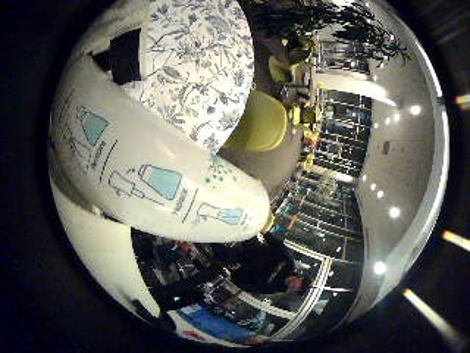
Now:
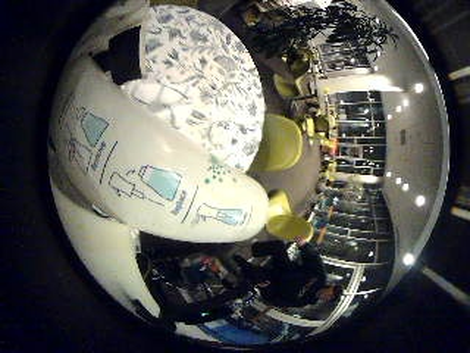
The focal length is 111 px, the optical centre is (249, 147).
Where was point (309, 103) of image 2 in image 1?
[299, 93]
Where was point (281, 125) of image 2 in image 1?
[267, 105]
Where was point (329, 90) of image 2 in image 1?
[323, 85]
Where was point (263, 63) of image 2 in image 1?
[261, 42]
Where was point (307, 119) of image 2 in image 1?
[295, 108]
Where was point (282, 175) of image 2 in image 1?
[260, 158]
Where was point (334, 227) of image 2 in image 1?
[304, 215]
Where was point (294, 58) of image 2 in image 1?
[295, 44]
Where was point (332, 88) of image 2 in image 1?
[326, 84]
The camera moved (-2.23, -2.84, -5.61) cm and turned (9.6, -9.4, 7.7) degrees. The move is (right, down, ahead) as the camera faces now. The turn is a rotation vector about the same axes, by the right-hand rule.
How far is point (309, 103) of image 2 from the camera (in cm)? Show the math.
In image 1: (299, 93)
Lens distortion: too large to triangulate
Estimated depth ≈ 295.0 cm
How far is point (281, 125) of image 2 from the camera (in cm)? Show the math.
In image 1: (267, 105)
Lens distortion: small
With the camera's turn undone = (267, 105) rotated by (-9.6, 9.4, -7.7) degrees = (280, 121)
Disparity in y = 121 − 125 = -4 px, too small to triangulate
Estimated depth ≈ 84.9 cm
